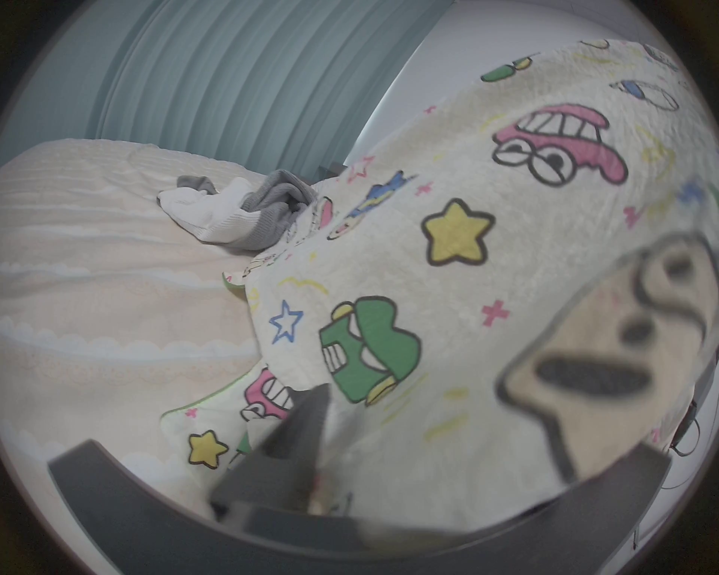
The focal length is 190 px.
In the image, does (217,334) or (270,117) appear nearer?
(217,334)

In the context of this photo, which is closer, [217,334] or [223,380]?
[223,380]

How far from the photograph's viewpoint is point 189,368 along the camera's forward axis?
9.7 cm

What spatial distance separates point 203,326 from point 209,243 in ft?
0.46

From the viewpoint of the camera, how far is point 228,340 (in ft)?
0.43

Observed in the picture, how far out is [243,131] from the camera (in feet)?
2.83

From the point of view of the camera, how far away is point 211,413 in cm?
8.4

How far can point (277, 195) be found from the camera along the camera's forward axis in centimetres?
23.5

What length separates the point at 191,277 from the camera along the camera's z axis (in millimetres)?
152

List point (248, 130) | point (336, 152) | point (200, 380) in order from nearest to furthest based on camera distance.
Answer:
point (200, 380)
point (248, 130)
point (336, 152)

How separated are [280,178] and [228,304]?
0.633 ft

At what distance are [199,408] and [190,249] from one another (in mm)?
179

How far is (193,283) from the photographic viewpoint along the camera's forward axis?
149 mm

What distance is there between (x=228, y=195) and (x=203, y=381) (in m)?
0.22

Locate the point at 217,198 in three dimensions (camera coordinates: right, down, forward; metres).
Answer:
(-0.192, -0.120, 0.213)

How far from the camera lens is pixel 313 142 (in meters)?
1.23

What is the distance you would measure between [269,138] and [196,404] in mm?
1448

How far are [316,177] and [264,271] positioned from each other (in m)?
1.59

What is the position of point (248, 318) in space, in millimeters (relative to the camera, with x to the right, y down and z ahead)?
(-97, 28, 157)

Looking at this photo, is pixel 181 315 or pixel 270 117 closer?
pixel 181 315

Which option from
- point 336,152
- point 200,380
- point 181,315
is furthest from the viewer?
point 336,152

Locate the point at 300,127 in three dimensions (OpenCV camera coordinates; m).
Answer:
(-0.401, -1.111, 1.082)

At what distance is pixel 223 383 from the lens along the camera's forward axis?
104 millimetres
